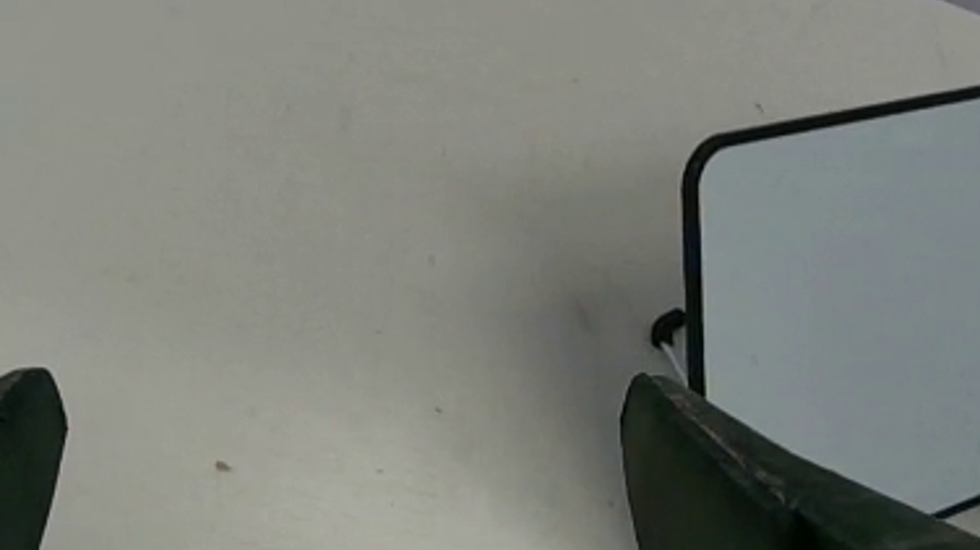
To reach the blank board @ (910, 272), the hand has to go right.
The approach-axis offset between the TCP and the blank board is 21.4 cm.
